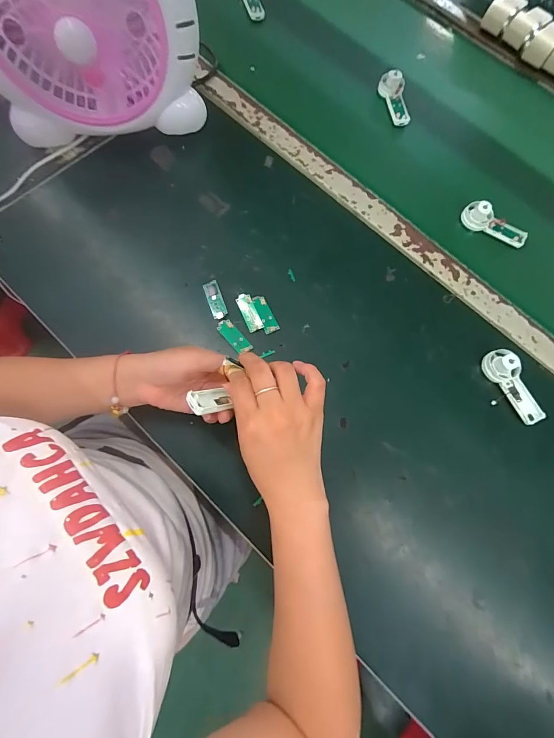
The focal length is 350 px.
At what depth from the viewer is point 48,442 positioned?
256mm

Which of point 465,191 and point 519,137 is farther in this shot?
point 519,137

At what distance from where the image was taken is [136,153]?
491mm

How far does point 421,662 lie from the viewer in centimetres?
35.4

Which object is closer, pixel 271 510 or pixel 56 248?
pixel 271 510

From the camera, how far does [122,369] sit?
347 mm

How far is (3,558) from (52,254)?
0.417 m

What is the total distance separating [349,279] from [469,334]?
0.169 metres

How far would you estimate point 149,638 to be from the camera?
8.57 inches

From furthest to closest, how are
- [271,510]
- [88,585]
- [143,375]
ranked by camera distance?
[143,375], [271,510], [88,585]

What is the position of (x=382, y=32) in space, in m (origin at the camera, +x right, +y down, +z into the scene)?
(0.209, -0.670, 0.694)

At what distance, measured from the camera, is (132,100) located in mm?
469

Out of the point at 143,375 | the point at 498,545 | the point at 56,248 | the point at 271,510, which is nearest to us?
the point at 271,510

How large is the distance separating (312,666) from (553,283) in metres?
0.569

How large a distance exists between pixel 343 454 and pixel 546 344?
308mm

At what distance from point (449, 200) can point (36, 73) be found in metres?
0.584

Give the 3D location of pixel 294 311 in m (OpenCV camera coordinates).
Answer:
(0.023, -0.073, 0.445)

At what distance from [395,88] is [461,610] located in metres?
0.725

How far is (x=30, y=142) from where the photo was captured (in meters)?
0.470

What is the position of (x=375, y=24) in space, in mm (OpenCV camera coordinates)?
(196, -685, 694)

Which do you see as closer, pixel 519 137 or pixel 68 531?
pixel 68 531

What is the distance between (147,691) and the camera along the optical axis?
0.201m

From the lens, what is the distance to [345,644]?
0.935 feet
